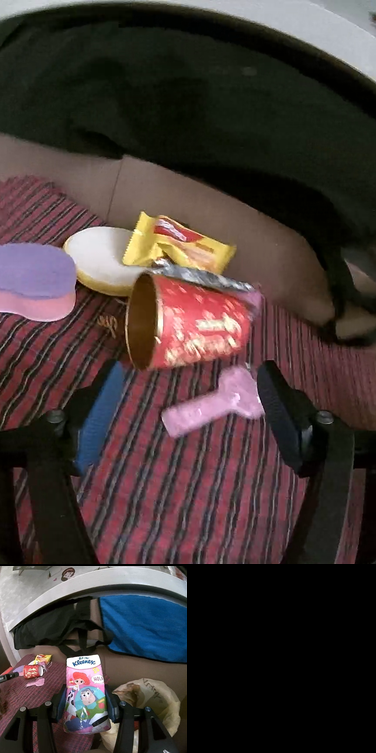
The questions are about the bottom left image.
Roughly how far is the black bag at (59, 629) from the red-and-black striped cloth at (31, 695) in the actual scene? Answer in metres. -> 0.269
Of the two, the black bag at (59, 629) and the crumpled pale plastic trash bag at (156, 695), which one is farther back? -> black bag
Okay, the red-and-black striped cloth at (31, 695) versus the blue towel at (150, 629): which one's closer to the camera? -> blue towel
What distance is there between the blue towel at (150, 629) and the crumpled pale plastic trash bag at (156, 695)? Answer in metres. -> 0.206
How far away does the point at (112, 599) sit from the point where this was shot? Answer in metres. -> 0.183
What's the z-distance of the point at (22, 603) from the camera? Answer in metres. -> 0.604
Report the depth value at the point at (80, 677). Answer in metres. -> 0.110
